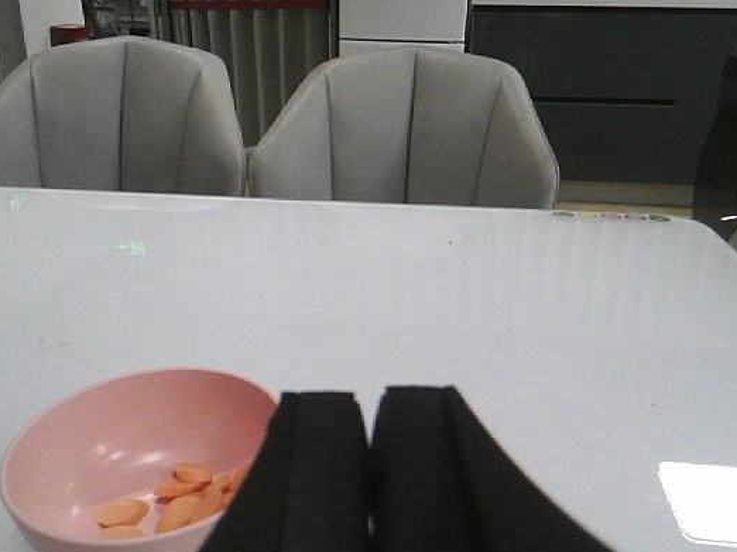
Input: What is the depth value of pixel (511,525)?
Output: 3.2 inches.
Input: What is the depth value of pixel (110,75)?
Output: 47.2 inches.
Input: What is the depth value of pixel (688,242)?
Output: 30.8 inches.
Input: What is the depth value of pixel (78,223)?
Output: 31.6 inches.
Input: What is the depth value of pixel (380,86)?
Output: 45.6 inches.
Input: What is the depth value of pixel (280,261)?
Output: 27.7 inches.
Input: depth of pixel (726,388)
Output: 19.8 inches.
